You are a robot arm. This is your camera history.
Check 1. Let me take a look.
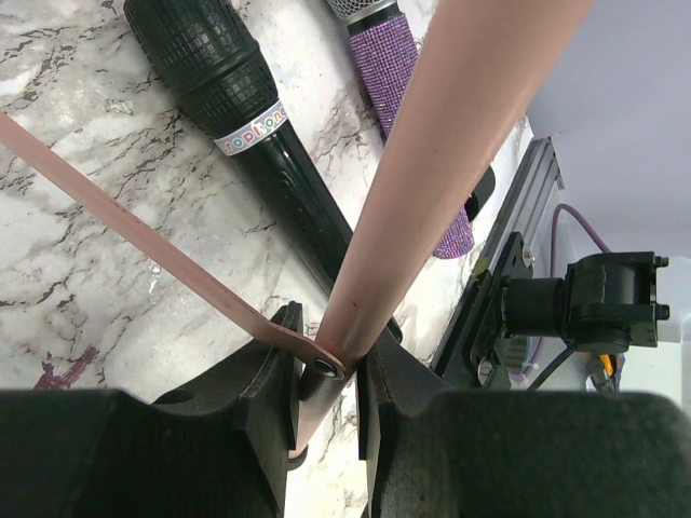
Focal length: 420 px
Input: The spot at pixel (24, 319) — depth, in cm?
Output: 15.0cm
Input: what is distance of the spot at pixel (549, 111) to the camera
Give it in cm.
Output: 60.2cm
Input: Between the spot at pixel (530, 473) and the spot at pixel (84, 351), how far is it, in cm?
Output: 17.9cm
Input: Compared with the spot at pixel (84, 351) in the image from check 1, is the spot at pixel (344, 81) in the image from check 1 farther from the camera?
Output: yes
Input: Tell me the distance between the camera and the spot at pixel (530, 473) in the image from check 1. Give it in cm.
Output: 3.0cm
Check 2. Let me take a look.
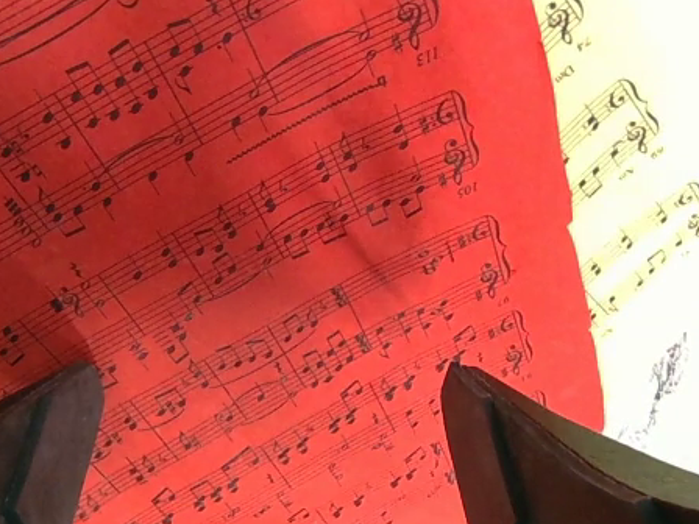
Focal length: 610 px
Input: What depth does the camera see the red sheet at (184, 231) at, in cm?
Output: 13.6cm
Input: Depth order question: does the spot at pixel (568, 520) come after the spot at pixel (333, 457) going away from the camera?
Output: no
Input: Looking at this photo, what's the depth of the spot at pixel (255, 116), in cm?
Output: 13.0cm
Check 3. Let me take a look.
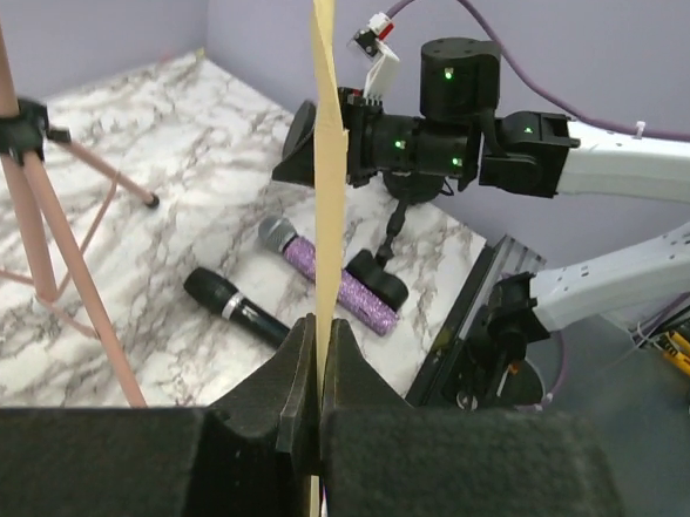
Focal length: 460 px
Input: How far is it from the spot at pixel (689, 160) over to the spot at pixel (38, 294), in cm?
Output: 62.5cm
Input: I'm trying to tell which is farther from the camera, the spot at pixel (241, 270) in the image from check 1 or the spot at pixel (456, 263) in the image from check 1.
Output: the spot at pixel (456, 263) in the image from check 1
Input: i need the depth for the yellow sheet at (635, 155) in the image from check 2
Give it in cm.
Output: 17.4cm
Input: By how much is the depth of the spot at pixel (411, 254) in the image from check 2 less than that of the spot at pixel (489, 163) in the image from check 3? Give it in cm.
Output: 26.7cm
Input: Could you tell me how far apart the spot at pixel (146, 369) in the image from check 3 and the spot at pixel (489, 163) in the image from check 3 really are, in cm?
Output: 42.1cm
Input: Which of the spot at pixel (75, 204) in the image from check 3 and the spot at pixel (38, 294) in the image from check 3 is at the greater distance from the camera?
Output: the spot at pixel (75, 204) in the image from check 3
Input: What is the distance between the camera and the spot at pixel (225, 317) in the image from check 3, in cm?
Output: 55.9cm
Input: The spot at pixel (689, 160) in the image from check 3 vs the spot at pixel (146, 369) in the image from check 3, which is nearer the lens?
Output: the spot at pixel (689, 160) in the image from check 3
